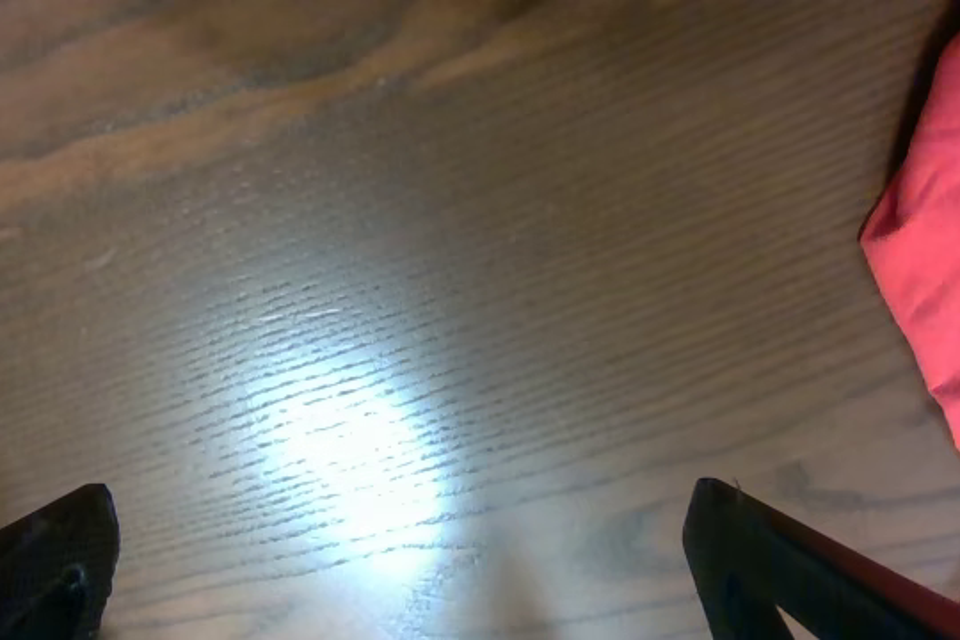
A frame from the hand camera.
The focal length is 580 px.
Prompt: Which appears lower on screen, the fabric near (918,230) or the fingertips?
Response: The fingertips

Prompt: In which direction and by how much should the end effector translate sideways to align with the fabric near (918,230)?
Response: 0.176 meters right

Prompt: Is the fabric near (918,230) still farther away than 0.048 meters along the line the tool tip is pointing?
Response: Yep

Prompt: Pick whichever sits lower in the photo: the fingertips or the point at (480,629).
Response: The point at (480,629)

